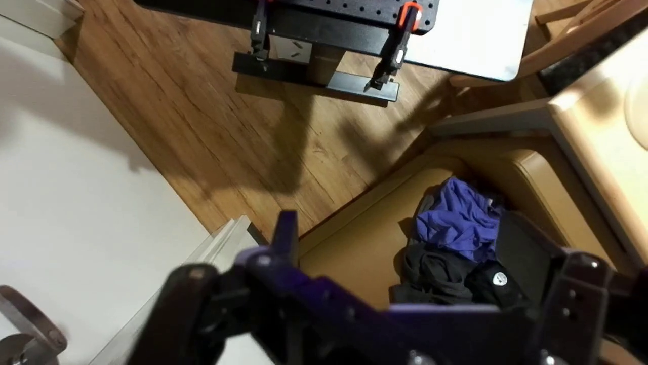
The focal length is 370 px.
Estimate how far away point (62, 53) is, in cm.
128.1
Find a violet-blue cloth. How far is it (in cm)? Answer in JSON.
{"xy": [457, 227], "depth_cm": 87.2}
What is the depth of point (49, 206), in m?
0.72
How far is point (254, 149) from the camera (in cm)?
136.4
